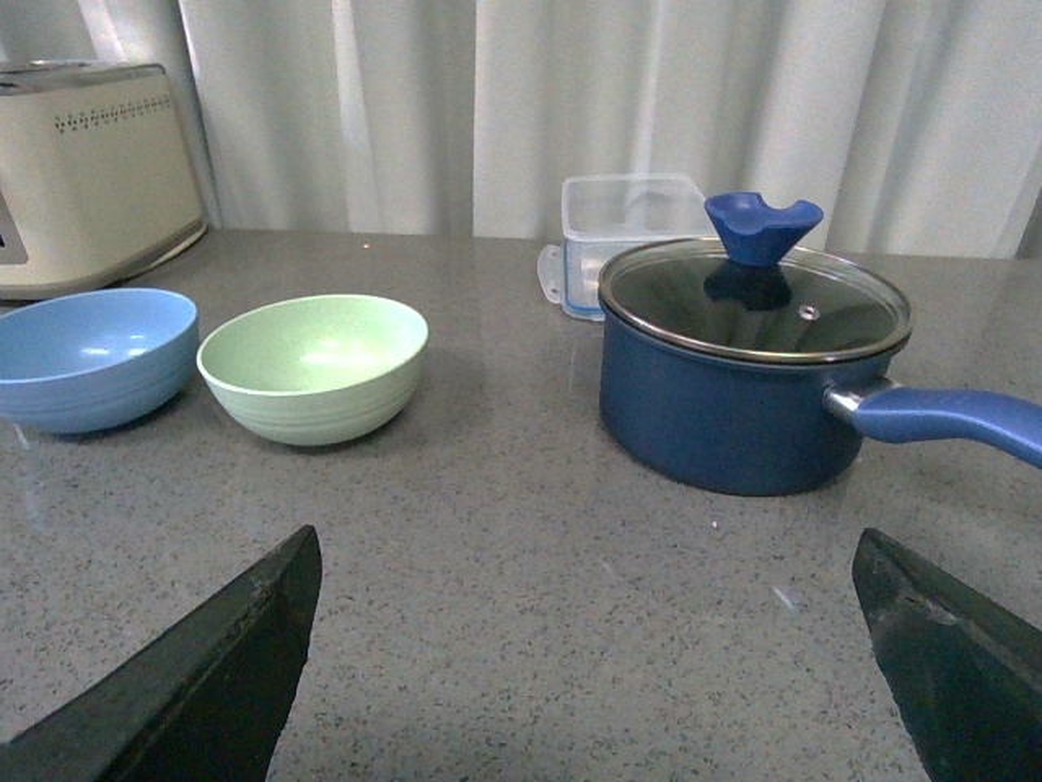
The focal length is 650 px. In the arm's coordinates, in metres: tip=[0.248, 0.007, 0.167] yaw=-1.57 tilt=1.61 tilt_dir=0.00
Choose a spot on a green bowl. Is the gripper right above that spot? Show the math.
Green bowl: pixel (316, 370)
Going straight down, the gripper lands: below the picture
Error right in the picture: about -0.148 m
Error up in the picture: about 0.311 m
Picture right, in the arm's axes = (cos(yaw), sin(yaw)) = (cos(-1.57), sin(-1.57)) = (0.001, -1.000)
Picture up, in the arm's axes = (-sin(yaw), cos(yaw)) = (1.000, 0.001)
Move = error right * picture right + error up * picture up = -0.148 * (0.001, -1.000) + 0.311 * (1.000, 0.001) = (0.311, 0.148) m
Goal = tip + move = (0.248, 0.007) + (0.311, 0.148) = (0.559, 0.155) m
Distance to move = sqrt(0.311^2 + 0.148^2) = 0.344 m
Lined up (within 0.02 m)? 0.344 >= 0.02, so no
